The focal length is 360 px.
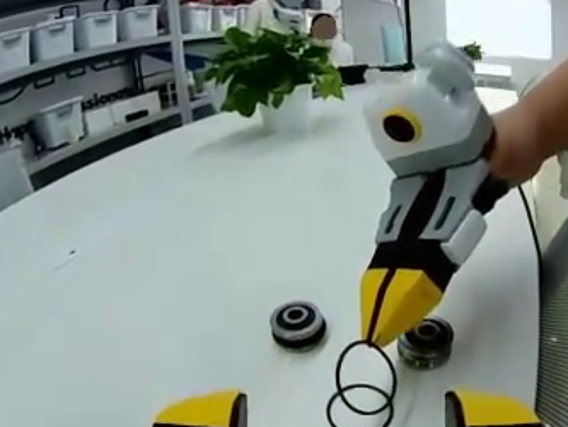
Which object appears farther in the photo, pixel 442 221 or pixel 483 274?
pixel 483 274

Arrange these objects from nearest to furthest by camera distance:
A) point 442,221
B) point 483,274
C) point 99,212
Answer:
point 442,221 → point 483,274 → point 99,212

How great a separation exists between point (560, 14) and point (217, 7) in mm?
4648

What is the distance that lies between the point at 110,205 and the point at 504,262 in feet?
2.177

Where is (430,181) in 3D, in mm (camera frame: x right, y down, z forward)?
(101, -23, 236)

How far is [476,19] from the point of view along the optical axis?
4.222 meters

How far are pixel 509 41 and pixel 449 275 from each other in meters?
5.566

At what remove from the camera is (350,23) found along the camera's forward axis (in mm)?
5027

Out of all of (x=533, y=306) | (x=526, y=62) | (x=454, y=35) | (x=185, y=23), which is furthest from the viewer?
(x=454, y=35)

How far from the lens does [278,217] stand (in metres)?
0.487

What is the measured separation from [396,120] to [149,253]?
14.09 inches

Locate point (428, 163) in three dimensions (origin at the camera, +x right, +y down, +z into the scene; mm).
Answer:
(97, -35, 229)

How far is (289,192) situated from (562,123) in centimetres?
40.6

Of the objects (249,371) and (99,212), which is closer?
(249,371)

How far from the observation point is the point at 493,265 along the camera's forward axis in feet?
1.033

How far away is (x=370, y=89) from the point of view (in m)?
1.653

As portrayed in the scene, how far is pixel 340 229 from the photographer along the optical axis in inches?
16.98

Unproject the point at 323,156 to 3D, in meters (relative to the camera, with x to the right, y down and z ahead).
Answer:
(0.076, -0.114, 0.711)

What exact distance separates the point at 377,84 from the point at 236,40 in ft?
3.948

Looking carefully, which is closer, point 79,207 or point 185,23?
point 79,207

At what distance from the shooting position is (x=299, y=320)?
26.8 centimetres

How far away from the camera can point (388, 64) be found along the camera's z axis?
195.6 centimetres

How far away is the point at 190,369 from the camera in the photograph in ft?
0.863
